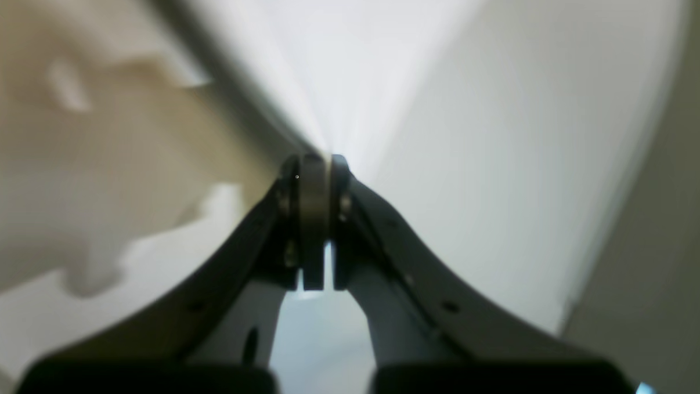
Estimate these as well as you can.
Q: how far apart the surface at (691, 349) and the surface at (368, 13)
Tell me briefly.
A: About 24.6 in, straight-line.
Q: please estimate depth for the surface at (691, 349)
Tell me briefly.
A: 17.5 in from the camera.
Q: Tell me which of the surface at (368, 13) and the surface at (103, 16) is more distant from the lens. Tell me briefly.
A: Looks like the surface at (368, 13).
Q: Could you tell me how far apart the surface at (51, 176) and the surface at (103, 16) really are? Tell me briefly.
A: Around 2.6 in.
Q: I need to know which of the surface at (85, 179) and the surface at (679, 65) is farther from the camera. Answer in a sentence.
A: The surface at (679, 65) is farther.
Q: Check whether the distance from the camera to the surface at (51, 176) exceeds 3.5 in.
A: yes
